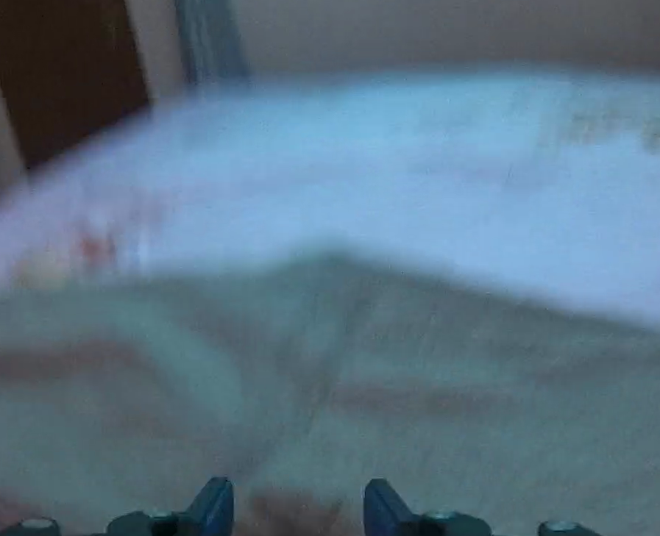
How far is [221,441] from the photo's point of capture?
24.1cm

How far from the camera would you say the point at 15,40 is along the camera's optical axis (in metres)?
2.088

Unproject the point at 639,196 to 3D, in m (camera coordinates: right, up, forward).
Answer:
(0.273, 0.074, 0.434)

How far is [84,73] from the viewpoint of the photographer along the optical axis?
208.0 cm

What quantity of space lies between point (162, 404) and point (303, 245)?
203mm

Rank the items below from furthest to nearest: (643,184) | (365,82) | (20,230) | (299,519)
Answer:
(365,82)
(20,230)
(643,184)
(299,519)

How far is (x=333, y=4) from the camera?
1713mm

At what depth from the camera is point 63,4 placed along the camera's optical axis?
195.0 cm

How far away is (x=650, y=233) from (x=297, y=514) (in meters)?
0.339

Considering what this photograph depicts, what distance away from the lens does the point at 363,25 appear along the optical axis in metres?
1.713

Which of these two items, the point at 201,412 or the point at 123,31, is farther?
the point at 123,31

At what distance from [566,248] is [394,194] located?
18.4 centimetres

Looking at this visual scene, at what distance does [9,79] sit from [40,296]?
7.896ft

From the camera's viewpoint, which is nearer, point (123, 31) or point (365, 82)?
point (365, 82)

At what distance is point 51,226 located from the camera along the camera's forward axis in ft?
2.189

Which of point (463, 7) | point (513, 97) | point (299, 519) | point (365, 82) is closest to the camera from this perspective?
point (299, 519)

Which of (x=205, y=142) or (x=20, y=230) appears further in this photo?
(x=205, y=142)

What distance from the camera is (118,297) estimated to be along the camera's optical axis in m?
0.379

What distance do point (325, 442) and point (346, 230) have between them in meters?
0.244

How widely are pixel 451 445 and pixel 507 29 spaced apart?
1.686 metres

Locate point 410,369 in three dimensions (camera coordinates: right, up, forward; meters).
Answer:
(0.039, -0.049, 0.263)

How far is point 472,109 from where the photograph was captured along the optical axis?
0.792 m

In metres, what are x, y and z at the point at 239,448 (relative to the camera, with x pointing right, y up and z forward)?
(-0.041, -0.080, 0.235)
